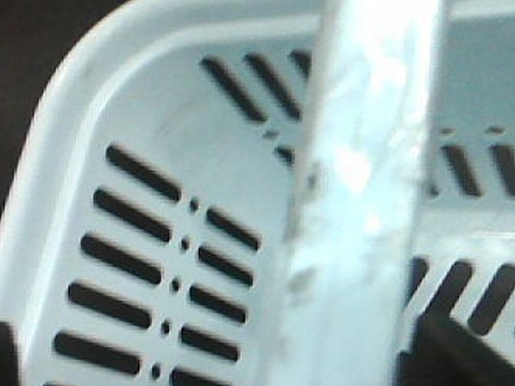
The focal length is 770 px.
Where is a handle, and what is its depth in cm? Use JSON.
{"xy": [356, 151], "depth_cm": 9.7}
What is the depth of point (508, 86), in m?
0.222
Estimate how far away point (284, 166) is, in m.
0.300
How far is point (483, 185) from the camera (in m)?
0.288
